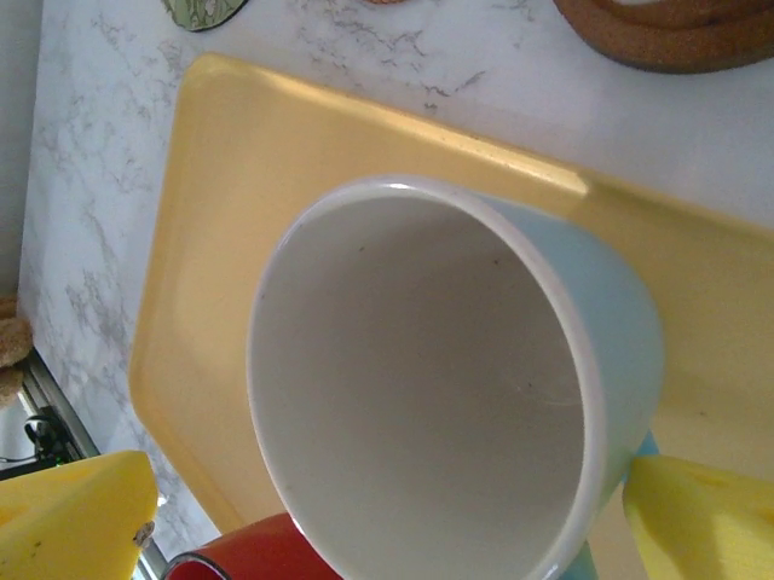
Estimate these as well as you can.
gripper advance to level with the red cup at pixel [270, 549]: 52 mm
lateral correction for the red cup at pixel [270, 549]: left
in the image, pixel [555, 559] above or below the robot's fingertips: below
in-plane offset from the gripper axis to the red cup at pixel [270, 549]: left by 45 mm; down by 90 mm
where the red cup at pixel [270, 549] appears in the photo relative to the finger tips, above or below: below
